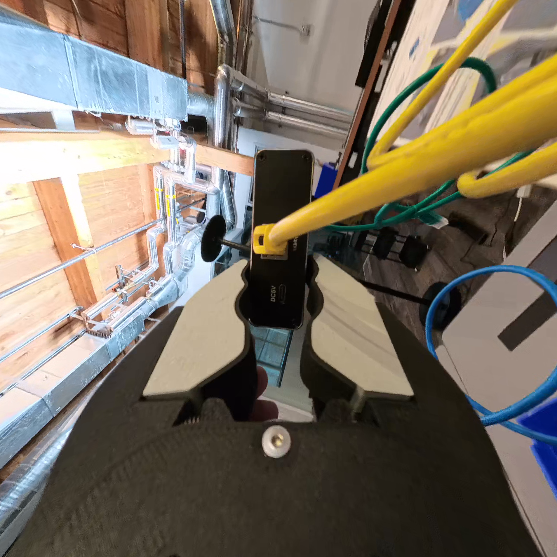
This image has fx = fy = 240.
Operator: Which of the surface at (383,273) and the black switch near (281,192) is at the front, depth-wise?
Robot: The black switch near (281,192).
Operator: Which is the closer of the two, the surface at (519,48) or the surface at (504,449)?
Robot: The surface at (519,48).
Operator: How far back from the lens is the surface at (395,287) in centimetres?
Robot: About 281.9cm.
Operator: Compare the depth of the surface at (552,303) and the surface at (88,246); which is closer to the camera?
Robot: The surface at (552,303).
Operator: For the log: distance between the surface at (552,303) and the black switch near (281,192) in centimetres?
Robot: About 61.2cm.
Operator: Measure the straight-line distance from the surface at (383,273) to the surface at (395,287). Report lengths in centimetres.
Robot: About 54.4cm.
